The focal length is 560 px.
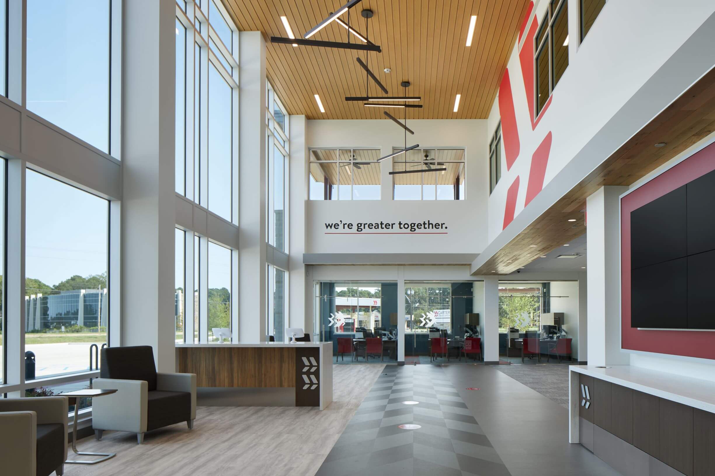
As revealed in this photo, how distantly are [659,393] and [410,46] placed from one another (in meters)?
9.10

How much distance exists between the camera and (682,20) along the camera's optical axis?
3.91 m

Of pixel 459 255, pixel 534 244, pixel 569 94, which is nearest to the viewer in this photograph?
pixel 569 94

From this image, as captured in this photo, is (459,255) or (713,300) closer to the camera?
(713,300)

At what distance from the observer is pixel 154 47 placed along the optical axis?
6.86 meters

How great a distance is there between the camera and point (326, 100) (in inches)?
580

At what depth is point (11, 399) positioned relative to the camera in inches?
160

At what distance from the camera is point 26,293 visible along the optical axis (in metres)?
5.22

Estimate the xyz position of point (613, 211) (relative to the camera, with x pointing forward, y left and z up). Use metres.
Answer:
(5.91, -2.69, 0.28)

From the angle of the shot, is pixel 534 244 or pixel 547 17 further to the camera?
pixel 534 244

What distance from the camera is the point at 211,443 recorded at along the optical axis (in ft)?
18.9

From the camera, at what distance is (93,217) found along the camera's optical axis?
639 cm

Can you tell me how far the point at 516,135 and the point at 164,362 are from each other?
7625mm

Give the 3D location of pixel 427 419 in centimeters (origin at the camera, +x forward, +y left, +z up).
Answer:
(723, -90, -234)

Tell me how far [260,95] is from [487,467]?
8.81m

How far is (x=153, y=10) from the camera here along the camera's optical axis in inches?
272

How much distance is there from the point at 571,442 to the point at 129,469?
4.30 meters

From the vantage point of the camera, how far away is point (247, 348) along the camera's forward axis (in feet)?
27.2

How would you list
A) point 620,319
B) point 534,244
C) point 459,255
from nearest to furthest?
point 620,319
point 534,244
point 459,255

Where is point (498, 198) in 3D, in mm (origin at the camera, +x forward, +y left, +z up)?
(13305, -3326, 942)

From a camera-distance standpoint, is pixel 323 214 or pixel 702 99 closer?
pixel 702 99

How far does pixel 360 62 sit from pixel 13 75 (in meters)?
5.58

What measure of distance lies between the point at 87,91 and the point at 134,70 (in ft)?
2.37
